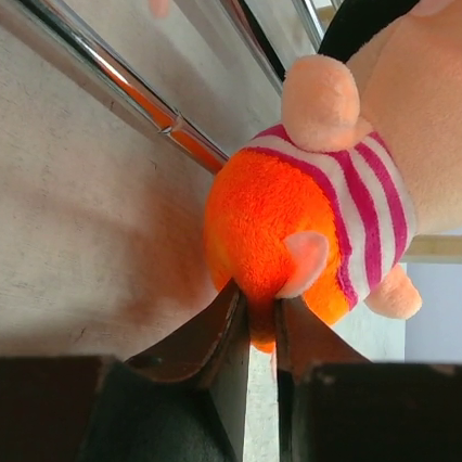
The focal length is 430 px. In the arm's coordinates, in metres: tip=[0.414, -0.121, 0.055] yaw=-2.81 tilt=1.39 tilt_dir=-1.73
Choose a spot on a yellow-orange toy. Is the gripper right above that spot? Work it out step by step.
Yellow-orange toy: pixel (421, 114)
Going straight down, the gripper lands at: (266, 279)
Offset right in the image: about 0.003 m
Offset up in the image: about 0.054 m
Image right, in the arm's axes = (cos(yaw), sin(yaw)) = (cos(-2.81), sin(-2.81)) = (-0.946, -0.326)
Image up, in the arm's axes = (-sin(yaw), cos(yaw)) = (0.326, -0.946)
Move = offset right * image right + offset up * image up = 0.003 * (-0.946, -0.326) + 0.054 * (0.326, -0.946) = (0.015, -0.052) m
New position = tip + move = (0.414, -0.121) + (0.015, -0.052) = (0.429, -0.173) m
Distance to move = sqrt(0.015^2 + (-0.052)^2) = 0.054 m
Lined up (within 0.02 m)? 0.054 >= 0.02, so no
